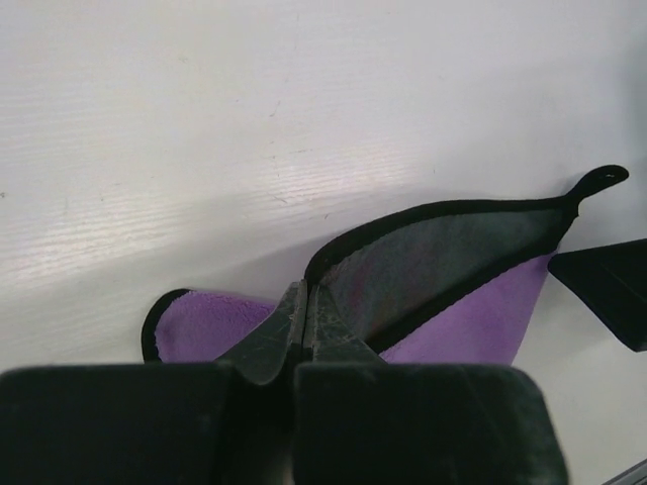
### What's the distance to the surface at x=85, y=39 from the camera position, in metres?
0.210

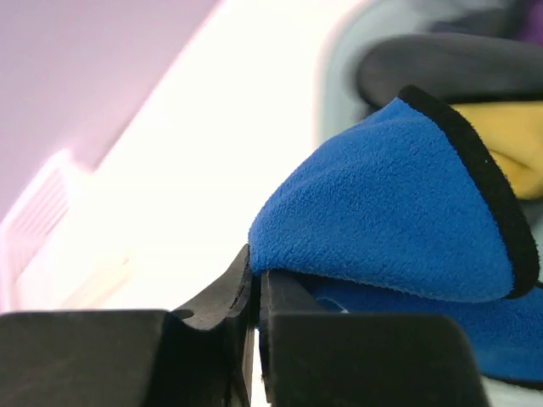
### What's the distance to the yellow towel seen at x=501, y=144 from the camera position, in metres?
0.252

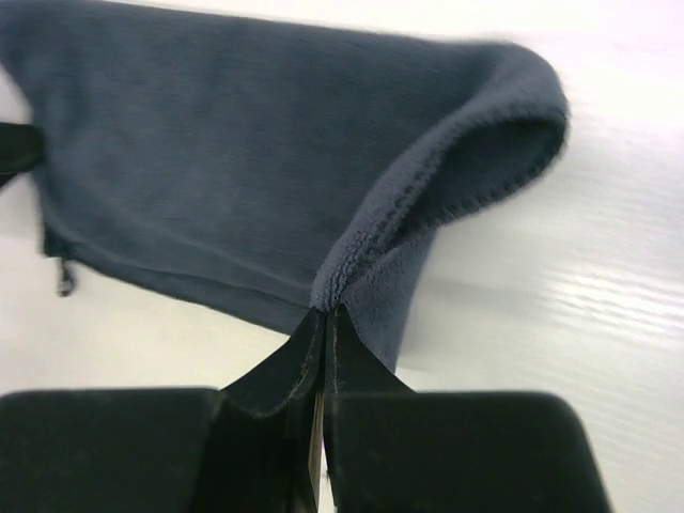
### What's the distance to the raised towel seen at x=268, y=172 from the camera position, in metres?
0.191

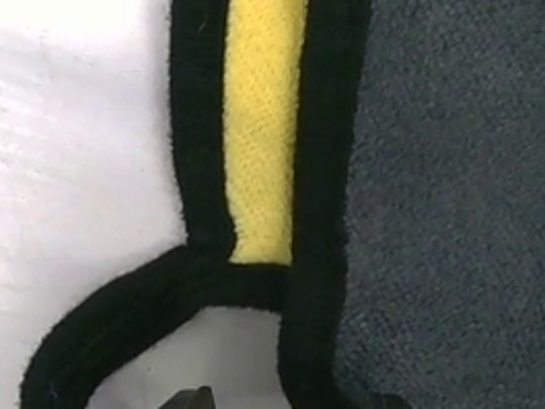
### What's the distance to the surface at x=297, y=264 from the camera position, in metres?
0.145

